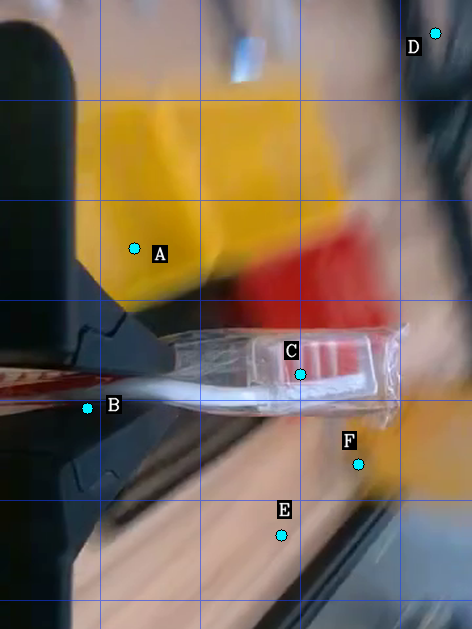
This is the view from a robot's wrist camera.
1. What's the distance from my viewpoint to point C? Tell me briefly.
0.12 meters.
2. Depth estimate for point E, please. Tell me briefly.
Point E sits about 0.36 meters away.
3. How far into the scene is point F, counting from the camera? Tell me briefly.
0.37 meters or so.
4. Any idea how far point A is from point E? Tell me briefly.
Roughly 0.27 meters in a straight line.
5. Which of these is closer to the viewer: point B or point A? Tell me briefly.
Point B is closer to the camera.
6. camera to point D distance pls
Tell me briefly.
It's about 0.64 meters away.
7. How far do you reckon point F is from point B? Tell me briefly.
Roughly 0.34 meters in a straight line.
